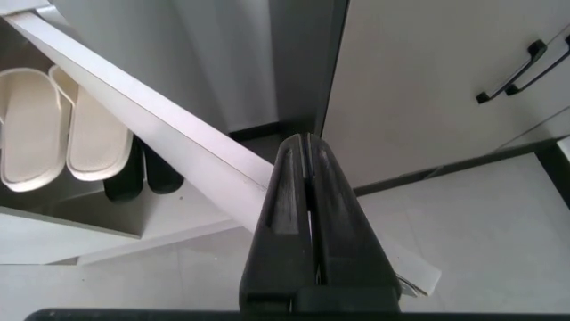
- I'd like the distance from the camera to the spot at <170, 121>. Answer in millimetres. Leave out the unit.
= 150
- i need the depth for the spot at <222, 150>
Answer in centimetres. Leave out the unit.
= 13.8
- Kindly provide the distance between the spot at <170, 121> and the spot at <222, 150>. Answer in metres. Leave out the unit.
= 0.035
